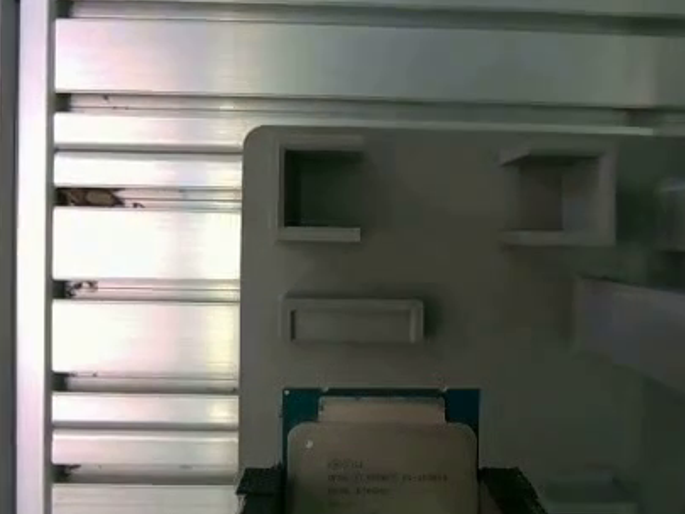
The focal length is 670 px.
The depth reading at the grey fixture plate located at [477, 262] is 28.3 centimetres.
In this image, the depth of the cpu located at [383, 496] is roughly 14.5 centimetres.
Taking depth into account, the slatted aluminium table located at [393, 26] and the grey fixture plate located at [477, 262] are 10.8 centimetres apart.
